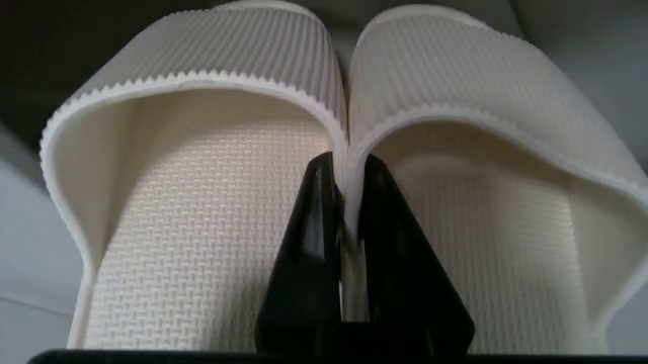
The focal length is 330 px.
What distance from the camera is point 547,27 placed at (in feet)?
0.960

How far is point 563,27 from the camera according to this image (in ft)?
0.903

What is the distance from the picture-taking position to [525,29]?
1.055 ft

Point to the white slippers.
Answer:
(192, 192)

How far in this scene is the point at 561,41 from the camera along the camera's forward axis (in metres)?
0.277
